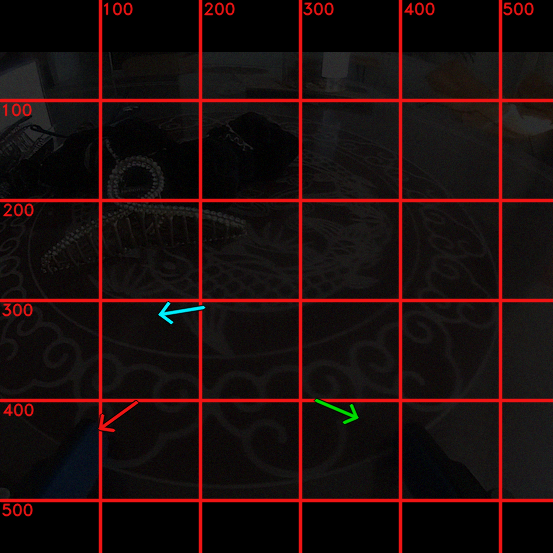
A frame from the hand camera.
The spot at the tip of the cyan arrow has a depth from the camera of 5.6 inches.
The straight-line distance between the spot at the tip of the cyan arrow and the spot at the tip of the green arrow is 3.6 inches.
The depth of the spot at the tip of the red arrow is 3.7 inches.
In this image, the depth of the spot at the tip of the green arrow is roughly 4.5 inches.
